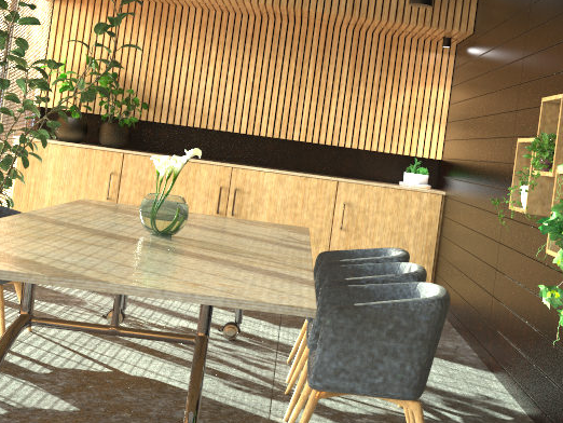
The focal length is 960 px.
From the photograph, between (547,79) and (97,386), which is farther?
(547,79)

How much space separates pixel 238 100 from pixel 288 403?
20.1 ft

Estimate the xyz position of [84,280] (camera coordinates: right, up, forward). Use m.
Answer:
(-0.77, -0.27, 3.89)

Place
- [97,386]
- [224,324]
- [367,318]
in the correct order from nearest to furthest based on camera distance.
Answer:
[367,318], [97,386], [224,324]

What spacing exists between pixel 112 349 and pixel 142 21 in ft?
18.7

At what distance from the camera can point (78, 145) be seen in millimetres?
11011

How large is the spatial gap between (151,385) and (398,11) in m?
5.77

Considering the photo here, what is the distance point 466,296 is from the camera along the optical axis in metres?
8.97

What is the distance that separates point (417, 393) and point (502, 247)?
3.26m

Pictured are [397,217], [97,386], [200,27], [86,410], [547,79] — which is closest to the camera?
[86,410]

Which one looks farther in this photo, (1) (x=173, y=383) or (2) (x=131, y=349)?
(2) (x=131, y=349)

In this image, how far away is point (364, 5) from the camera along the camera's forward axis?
33.9 ft

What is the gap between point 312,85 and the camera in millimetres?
11728

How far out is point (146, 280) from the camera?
4077 millimetres

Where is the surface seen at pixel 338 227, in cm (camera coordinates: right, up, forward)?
(65, -18, 1103)

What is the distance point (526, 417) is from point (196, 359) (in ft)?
9.31

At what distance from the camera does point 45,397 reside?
5.53 meters

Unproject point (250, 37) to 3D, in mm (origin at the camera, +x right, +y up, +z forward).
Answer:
(-373, 2106, 11506)

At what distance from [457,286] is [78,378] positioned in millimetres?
4581

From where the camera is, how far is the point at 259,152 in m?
11.8

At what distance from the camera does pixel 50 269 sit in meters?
4.06

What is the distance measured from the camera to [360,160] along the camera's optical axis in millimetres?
11778
